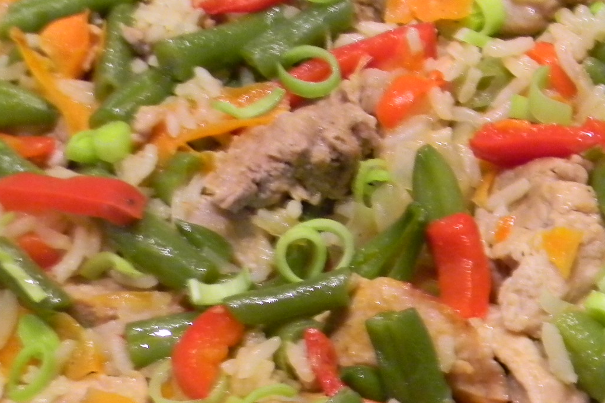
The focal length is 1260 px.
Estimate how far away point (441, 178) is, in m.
0.273
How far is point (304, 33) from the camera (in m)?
0.281
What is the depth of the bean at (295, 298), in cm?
24.9
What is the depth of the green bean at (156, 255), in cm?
27.8
